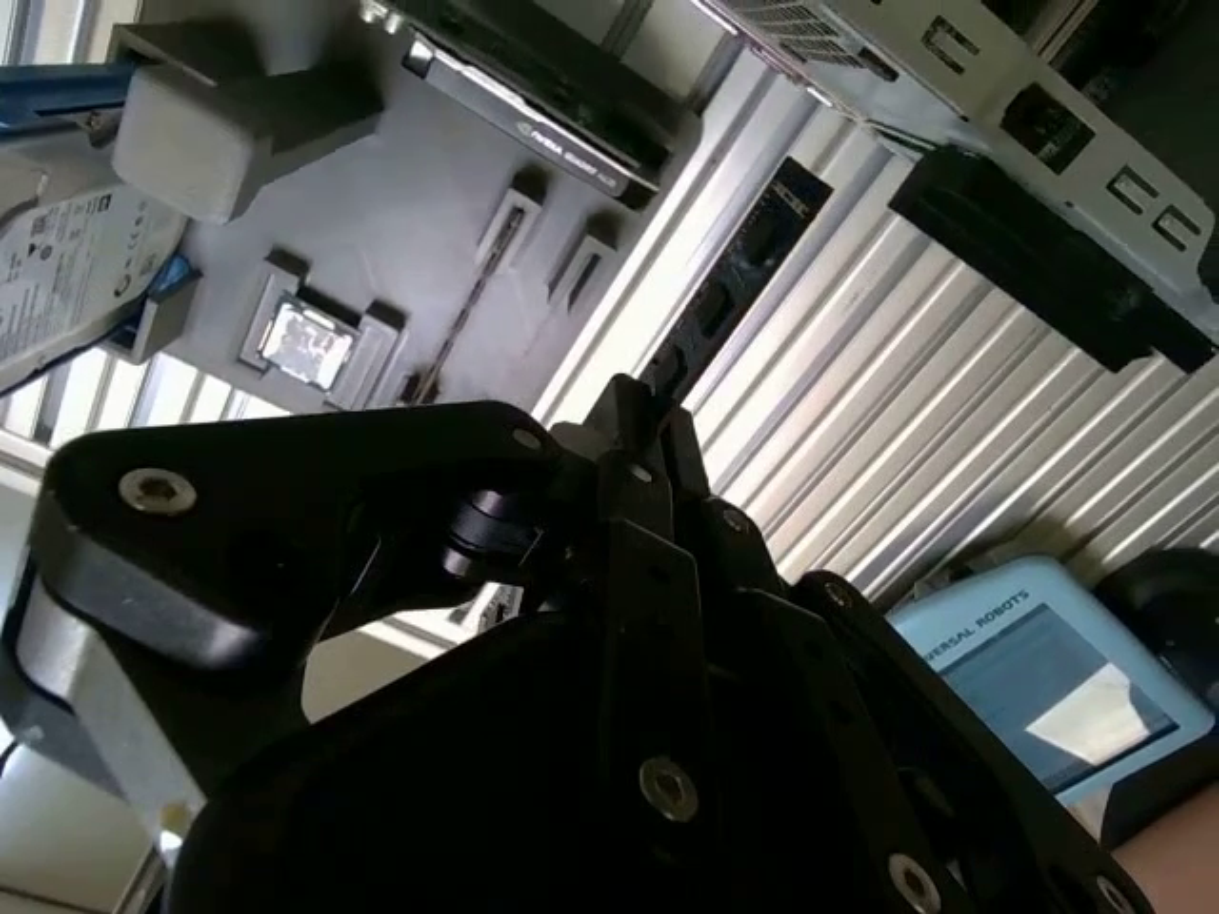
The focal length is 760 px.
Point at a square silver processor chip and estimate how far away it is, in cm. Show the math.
Position in the image: (307, 343)
Opposite edges: (269, 324), (343, 364)
Apparent span = √((343 − 269)² + (364 − 324)²) = 84 px
True span ≈ 3.6 cm
Depth = focal length × true span / apparent span = 760 × 3.6 / 84 = 32.6 cm
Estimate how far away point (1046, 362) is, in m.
0.364
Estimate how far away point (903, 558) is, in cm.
42.6
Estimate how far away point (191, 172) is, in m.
0.183
